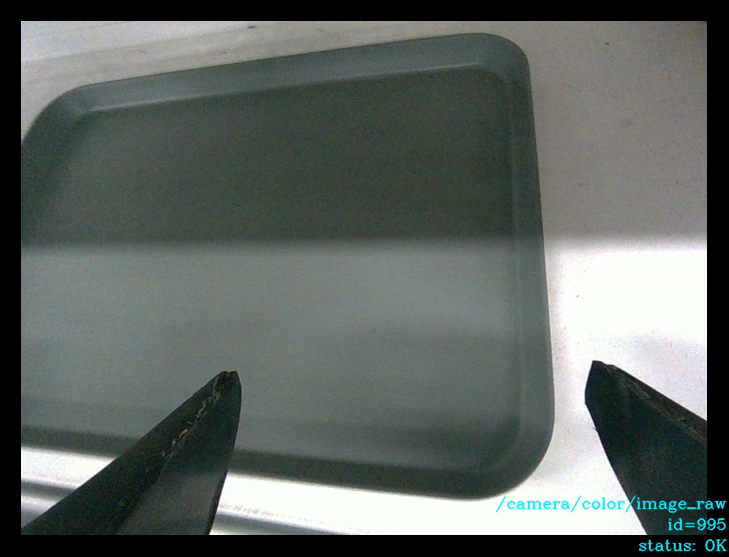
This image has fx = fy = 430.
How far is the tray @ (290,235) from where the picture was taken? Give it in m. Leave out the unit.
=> 0.224
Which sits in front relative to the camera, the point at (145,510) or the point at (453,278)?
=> point at (145,510)
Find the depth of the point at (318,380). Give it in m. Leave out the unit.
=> 0.185
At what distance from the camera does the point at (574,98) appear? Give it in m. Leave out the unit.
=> 0.222
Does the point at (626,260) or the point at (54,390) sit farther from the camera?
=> point at (54,390)
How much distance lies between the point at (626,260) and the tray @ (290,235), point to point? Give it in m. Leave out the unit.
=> 0.156
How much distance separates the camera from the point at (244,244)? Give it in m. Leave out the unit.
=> 0.228
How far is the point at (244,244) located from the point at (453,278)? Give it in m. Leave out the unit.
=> 0.112
